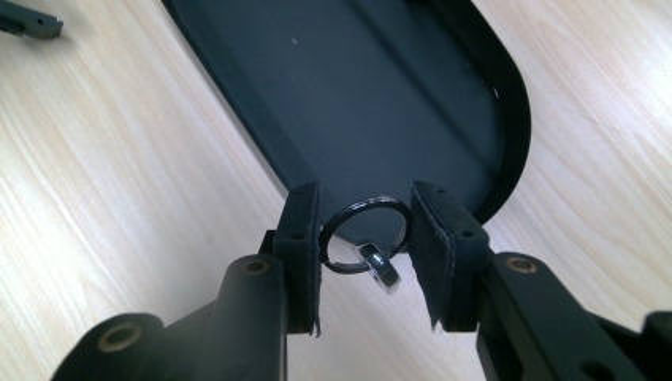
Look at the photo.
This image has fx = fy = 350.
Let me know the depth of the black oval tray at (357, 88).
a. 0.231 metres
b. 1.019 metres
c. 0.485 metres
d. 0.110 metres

a

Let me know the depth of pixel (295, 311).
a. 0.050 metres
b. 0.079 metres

b

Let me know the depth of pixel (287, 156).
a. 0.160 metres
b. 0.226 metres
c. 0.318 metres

b

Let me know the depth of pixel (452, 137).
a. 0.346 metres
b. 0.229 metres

b

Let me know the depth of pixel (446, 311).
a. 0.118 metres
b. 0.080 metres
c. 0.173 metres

b

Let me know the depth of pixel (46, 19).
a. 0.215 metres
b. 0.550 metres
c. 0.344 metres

a

